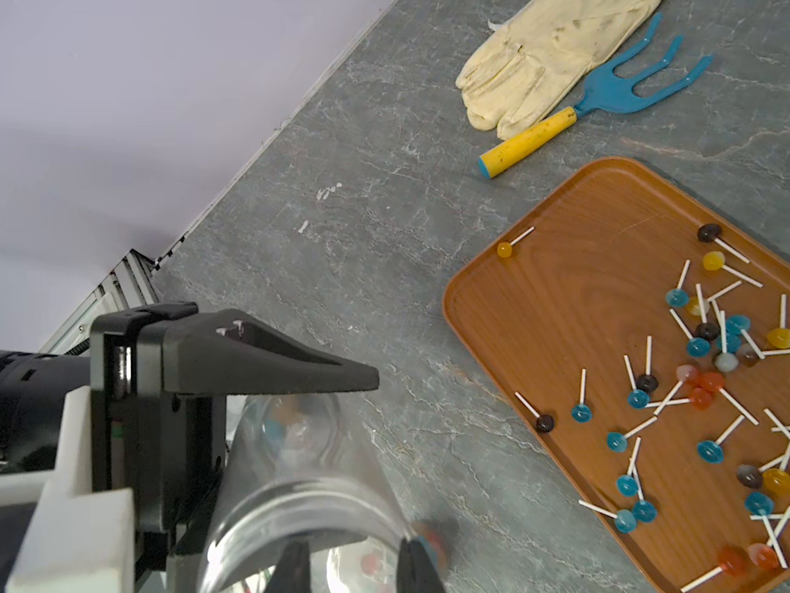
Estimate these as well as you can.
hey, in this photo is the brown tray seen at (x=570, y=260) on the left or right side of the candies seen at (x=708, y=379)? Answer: left
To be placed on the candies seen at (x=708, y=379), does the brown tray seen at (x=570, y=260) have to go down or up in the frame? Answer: down
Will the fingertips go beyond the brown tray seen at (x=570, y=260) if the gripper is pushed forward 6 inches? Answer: No.
